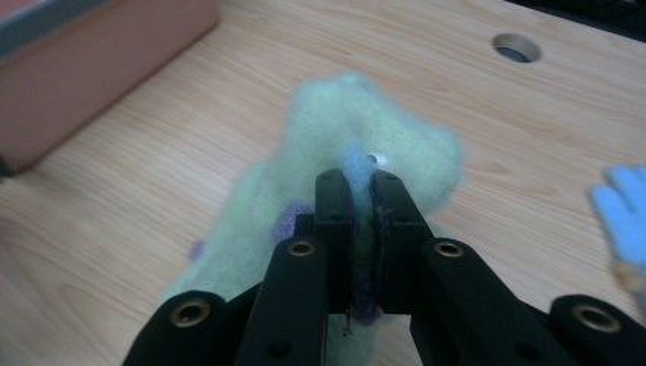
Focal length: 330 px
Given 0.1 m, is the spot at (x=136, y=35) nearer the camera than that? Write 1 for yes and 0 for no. 0
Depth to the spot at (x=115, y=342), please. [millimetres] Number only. 177
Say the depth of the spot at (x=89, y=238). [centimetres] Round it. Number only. 21
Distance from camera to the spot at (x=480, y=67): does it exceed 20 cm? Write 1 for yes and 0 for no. 1
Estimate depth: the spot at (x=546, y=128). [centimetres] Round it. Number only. 28
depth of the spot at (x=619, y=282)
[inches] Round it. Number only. 8
